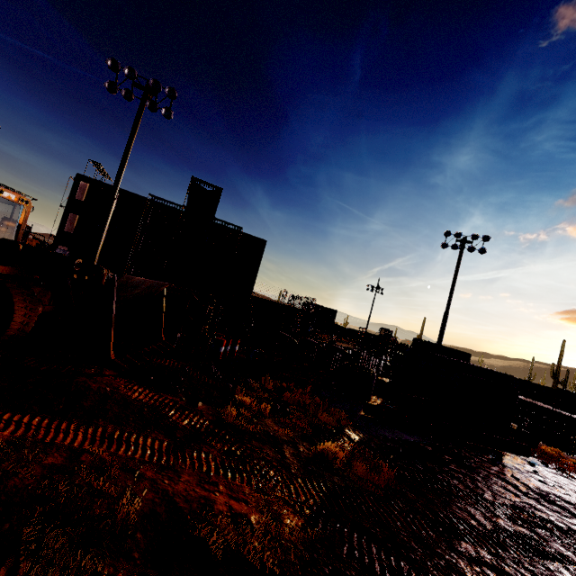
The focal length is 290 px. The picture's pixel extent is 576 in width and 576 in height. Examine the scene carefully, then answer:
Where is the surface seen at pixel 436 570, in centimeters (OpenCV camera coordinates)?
(219, 418, 426)

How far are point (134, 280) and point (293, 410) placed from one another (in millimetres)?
6226

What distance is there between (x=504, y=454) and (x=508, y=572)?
7877mm

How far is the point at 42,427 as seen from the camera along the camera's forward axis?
4961 millimetres

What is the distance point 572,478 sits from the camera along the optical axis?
33.4 ft

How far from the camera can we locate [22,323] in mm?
7547

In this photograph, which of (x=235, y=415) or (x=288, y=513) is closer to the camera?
(x=288, y=513)

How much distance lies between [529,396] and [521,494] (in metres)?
40.2

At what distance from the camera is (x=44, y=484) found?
3.75 m

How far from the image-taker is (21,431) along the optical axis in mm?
4715

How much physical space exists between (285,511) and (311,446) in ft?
9.39

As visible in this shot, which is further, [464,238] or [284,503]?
[464,238]

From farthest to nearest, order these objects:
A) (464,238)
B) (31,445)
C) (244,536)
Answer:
1. (464,238)
2. (31,445)
3. (244,536)

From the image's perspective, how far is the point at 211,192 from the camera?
122 feet

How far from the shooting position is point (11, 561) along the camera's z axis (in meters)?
2.83

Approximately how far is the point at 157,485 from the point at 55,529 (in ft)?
4.19

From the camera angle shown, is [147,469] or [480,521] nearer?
[147,469]

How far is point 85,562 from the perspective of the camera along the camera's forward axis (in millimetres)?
2984

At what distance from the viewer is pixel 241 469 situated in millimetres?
5324

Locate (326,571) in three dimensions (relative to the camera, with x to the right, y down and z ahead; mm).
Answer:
(490, 3638, 3689)

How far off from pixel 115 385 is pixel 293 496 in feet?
16.0

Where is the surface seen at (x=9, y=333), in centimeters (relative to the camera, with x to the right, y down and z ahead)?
(-707, 115, 730)

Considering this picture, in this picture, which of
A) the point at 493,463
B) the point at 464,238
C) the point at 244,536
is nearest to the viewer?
the point at 244,536
